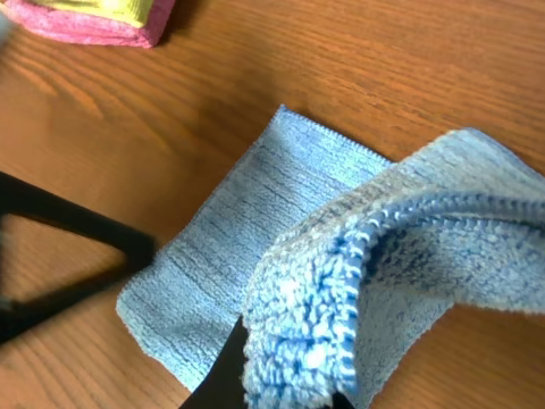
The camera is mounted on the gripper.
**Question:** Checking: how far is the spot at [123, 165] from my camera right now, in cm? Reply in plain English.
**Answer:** From the lens, the spot at [123, 165] is about 27.7 centimeters away.

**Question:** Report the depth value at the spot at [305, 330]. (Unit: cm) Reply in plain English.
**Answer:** From the viewpoint of this photo, the spot at [305, 330] is 7.1 centimeters away.

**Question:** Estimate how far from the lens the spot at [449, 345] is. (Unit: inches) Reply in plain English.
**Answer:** The z-distance from the camera to the spot at [449, 345] is 7.6 inches.

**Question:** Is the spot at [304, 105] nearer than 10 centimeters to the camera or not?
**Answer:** no

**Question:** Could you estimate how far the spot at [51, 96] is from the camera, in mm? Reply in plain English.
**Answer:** The estimated depth of the spot at [51, 96] from the camera is 319 millimeters.

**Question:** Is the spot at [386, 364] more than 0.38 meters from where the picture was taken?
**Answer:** no

